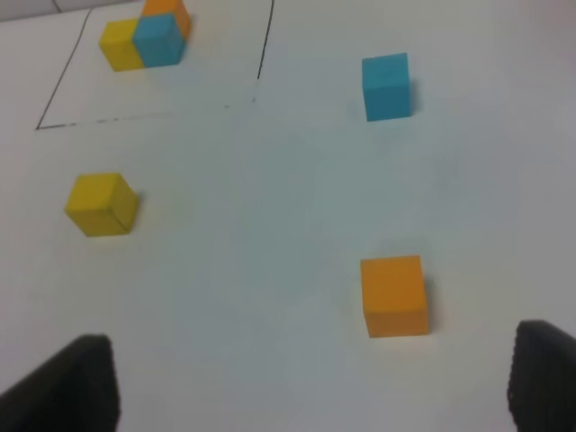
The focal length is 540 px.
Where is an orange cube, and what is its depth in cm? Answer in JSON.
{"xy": [392, 295], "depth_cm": 35.3}
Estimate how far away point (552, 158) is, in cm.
43.0
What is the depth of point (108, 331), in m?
0.43
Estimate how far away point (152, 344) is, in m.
0.41
